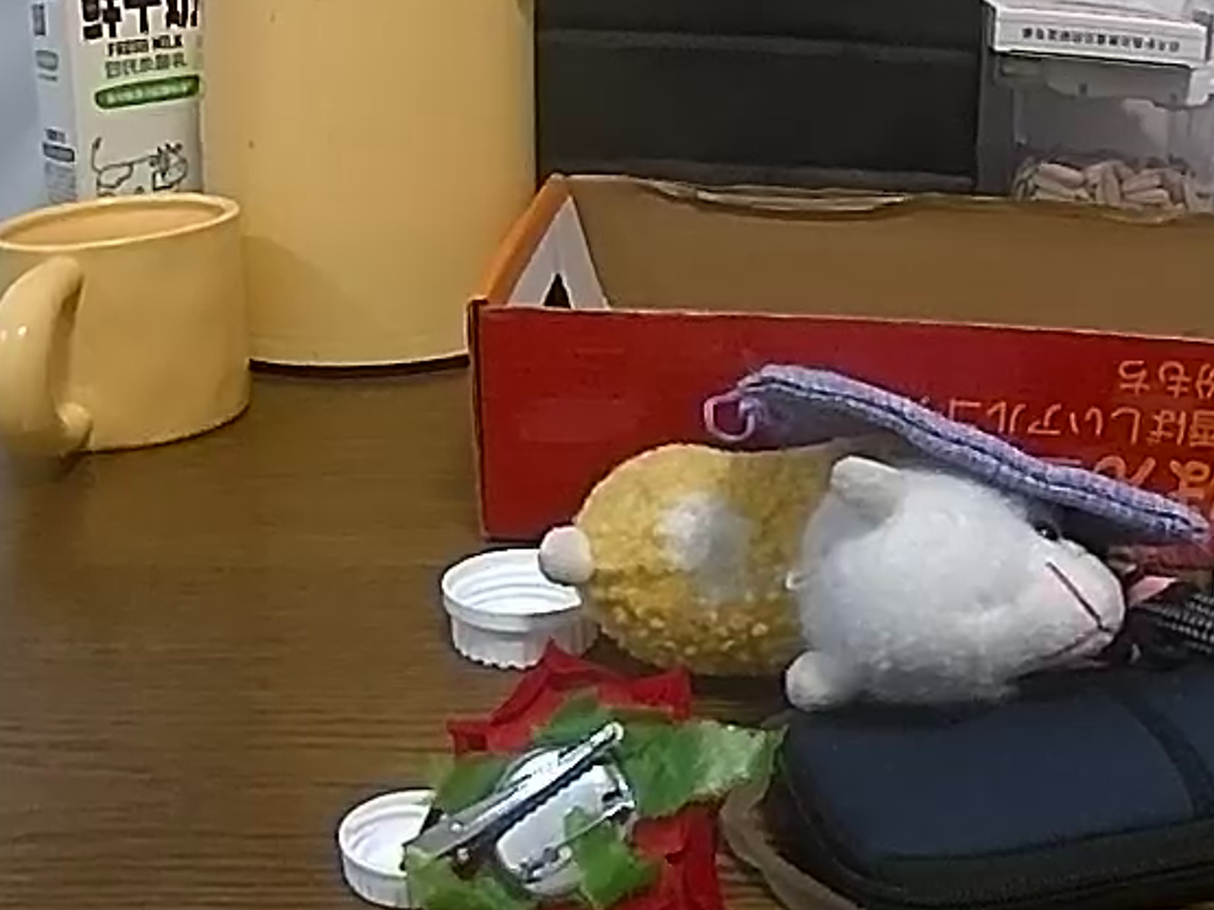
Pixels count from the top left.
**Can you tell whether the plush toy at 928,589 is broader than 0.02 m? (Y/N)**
Y

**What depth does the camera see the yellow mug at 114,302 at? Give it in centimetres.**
About 52.7 cm from the camera.

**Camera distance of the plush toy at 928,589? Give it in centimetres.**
Its depth is about 30.2 cm.

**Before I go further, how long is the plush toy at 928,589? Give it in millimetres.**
That's around 64 mm.

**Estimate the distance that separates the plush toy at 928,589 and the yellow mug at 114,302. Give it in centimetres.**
Looks like 34.9 cm.

